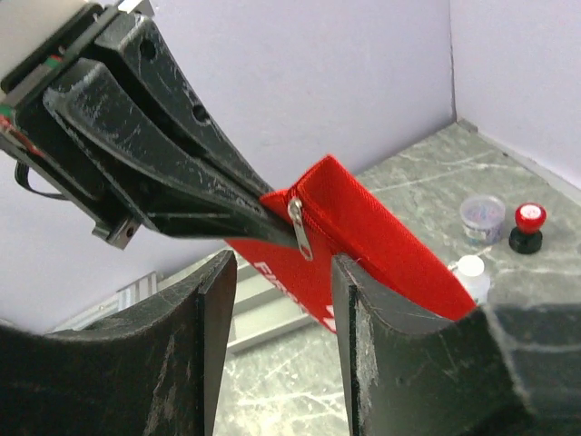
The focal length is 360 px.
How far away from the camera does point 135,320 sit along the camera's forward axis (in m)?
0.073

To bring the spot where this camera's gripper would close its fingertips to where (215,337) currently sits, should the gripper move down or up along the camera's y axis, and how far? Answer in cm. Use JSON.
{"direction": "down", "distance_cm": 2.0}

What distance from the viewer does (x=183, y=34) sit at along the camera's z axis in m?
0.498

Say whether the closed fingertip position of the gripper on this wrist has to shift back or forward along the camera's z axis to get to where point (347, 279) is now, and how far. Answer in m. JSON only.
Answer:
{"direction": "back", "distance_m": 0.036}

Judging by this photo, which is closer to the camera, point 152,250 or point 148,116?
point 148,116

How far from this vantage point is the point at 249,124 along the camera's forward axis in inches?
24.20

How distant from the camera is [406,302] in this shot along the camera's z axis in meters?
0.092

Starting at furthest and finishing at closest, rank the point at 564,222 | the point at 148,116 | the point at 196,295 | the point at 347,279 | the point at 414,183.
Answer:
the point at 414,183 → the point at 564,222 → the point at 148,116 → the point at 347,279 → the point at 196,295

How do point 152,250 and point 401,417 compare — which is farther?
point 152,250

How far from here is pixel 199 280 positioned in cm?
10.5

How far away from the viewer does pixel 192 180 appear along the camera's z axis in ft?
0.501

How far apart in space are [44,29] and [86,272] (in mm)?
694

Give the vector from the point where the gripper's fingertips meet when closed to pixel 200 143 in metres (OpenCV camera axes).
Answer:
(-0.039, -0.048, 0.006)

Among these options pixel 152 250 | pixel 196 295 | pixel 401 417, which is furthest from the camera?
pixel 152 250

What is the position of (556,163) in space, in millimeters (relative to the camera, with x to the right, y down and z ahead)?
(420, -84, 573)

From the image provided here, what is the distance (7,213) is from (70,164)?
58.8 cm

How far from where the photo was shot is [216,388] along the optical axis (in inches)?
4.34

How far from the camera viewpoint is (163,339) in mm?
64

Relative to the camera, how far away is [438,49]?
655mm

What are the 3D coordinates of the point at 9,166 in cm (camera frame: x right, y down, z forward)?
(-43.7, -7.4, 53.6)

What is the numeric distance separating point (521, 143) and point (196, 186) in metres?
0.650

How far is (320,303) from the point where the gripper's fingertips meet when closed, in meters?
0.079

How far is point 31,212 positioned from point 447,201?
70.6 cm

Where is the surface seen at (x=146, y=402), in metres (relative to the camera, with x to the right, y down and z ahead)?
(-0.026, 0.033, 0.062)

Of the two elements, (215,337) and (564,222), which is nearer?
(215,337)

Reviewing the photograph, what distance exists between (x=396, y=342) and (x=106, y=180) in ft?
0.467

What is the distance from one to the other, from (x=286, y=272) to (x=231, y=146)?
0.281 ft
